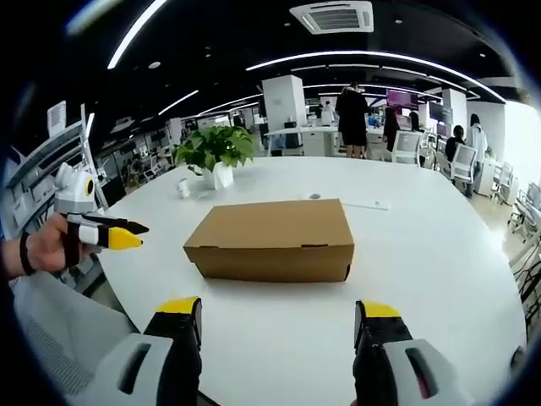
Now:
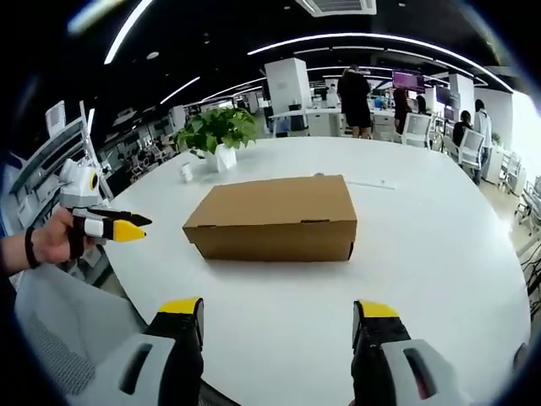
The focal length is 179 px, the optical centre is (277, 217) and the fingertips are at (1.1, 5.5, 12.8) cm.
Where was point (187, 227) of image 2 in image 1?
[188, 246]
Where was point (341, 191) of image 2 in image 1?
[339, 215]
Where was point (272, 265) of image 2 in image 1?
[272, 285]
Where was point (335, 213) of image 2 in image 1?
[333, 237]
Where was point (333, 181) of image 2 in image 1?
[330, 205]
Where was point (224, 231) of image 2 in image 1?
[225, 252]
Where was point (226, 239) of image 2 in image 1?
[227, 260]
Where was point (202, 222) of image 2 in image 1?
[203, 243]
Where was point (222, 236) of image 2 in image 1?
[223, 257]
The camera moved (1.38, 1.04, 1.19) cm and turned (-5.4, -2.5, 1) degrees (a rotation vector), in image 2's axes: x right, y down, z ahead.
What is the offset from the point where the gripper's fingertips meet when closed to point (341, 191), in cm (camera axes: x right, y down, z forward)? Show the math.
Match in image 1: (339, 215)
Lens distortion: small
With the camera's turn undone = (339, 215) rotated by (5.4, 2.5, -1) degrees = (348, 197)
Shift in x = 348 - 341 = 7 px, too small to triangulate
Depth by eye ≈ 29.4 cm
Right of the camera ≈ 11.2 cm
Down from the camera ≈ -4.5 cm
Offset = (right, down, depth) - fingertips = (11.2, -4.5, 29.4) - (1.1, 5.5, 12.8) = (10.1, -10.0, 16.6) cm
Would the fingertips close on that exact spot? no
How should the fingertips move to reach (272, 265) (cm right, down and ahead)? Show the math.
Match in image 1: (272, 285)
Lens distortion: small
With the camera's turn undone = (272, 285) rotated by (5.4, 2.5, -1) degrees = (281, 266)
Shift in x = 281 - 272 = 9 px, too small to triangulate
Depth by eye ≈ 30.9 cm
Right of the camera ≈ -0.8 cm
Down from the camera ≈ 8.5 cm
Offset = (right, down, depth) - fingertips = (-0.8, 8.5, 30.9) - (1.1, 5.5, 12.8) = (-1.9, 3.0, 18.1) cm
Would the fingertips close on that exact spot? no
